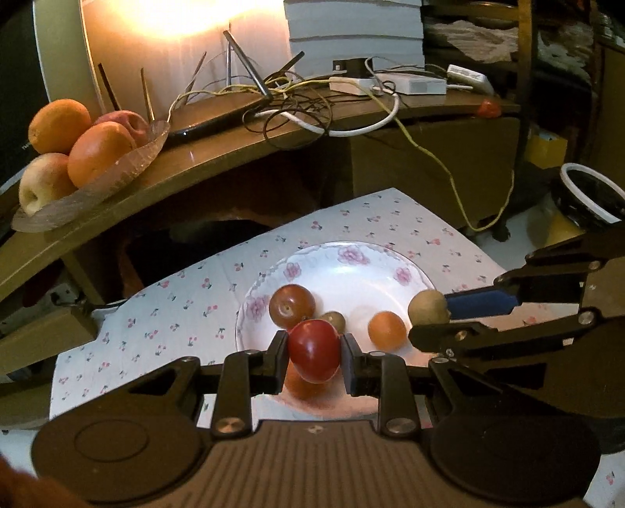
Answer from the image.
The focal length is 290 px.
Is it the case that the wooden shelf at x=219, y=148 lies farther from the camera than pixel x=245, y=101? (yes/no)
no

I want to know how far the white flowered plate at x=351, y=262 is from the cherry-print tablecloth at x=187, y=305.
~19.4 cm

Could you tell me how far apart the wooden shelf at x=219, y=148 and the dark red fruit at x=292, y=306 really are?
~20.9 cm

